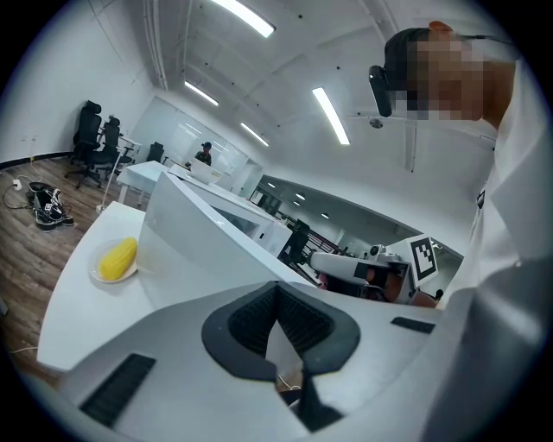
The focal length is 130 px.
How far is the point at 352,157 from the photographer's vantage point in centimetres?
315.9

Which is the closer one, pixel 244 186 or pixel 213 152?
pixel 213 152

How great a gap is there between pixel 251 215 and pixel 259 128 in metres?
5.494

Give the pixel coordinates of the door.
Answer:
(186, 233)

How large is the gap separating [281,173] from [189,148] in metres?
3.591

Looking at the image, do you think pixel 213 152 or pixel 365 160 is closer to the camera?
pixel 365 160

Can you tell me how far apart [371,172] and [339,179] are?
2.942 feet

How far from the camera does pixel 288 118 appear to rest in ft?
11.719

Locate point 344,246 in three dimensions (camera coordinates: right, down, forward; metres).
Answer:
(2.501, 1.018, 4.356)

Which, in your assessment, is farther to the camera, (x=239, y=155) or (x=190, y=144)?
(x=239, y=155)

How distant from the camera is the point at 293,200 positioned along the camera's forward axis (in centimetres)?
534.2

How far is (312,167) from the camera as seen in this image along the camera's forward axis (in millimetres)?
4131

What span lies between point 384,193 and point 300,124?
10.281 feet

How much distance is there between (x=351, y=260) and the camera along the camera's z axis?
14.7 centimetres

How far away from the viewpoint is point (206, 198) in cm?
30.6

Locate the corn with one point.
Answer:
[118, 257]

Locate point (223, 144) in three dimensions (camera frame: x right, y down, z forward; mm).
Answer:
(-2045, -2923, 4555)

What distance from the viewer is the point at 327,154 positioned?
3.739 meters

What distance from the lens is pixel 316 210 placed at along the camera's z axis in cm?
493.1
